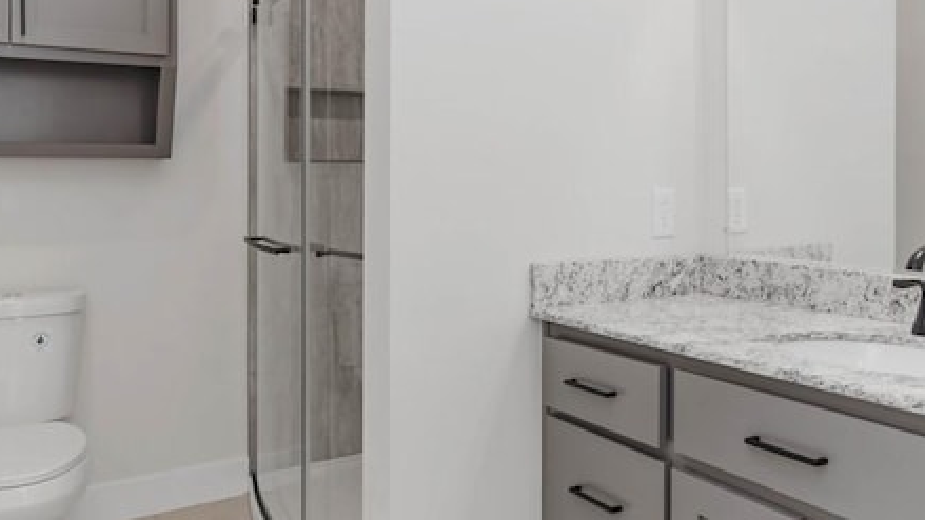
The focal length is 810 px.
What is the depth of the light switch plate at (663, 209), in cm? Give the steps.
Opposite edges: (664, 186), (664, 238)
True span: about 13.1 cm
Span in pixels = 238 - 186 = 52 px
Depth = focal length * true span / span in pixels = 810 * 13.1 / 52 = 204.1 cm
